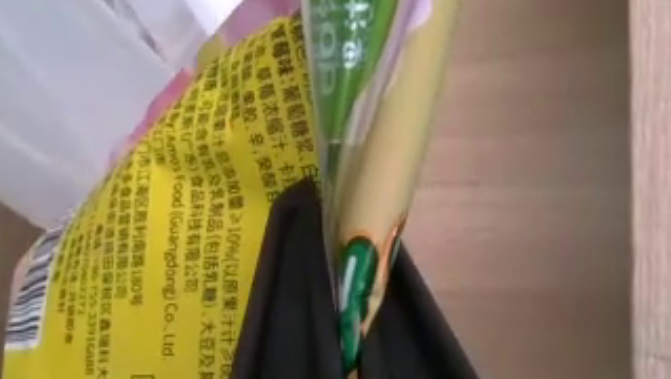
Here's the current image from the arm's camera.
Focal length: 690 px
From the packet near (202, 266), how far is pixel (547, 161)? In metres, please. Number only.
0.291

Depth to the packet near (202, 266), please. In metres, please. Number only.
0.126

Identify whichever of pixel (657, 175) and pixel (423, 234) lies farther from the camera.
pixel (423, 234)

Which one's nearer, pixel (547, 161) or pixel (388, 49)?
pixel (388, 49)

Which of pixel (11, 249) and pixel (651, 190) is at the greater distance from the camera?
pixel (11, 249)

